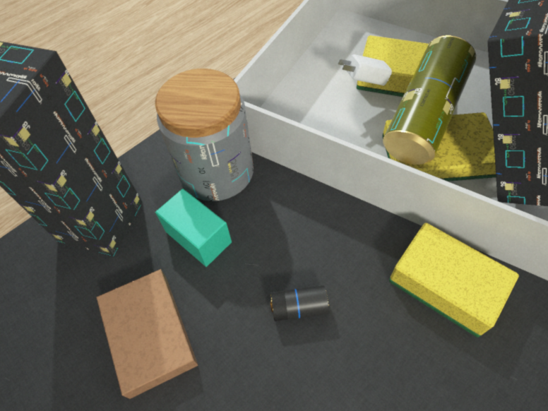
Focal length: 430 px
Assess if the can at (430, 100) is at a larger distance from the camera than the plug at (366, 69). True or false? Answer: false
how much farther is point (327, 99) compared to the block at (194, 227)
I need it in cm. Tell me briefly. Answer: Looks like 13.7 cm.
What's the depth to point (299, 13)? I need it in cm. Answer in a sentence. Answer: I'd estimate 52.4 cm.
i need the depth for the sponge at (454, 280)
I need it in cm. Tell me briefly. Answer: Maybe 37.3 cm.
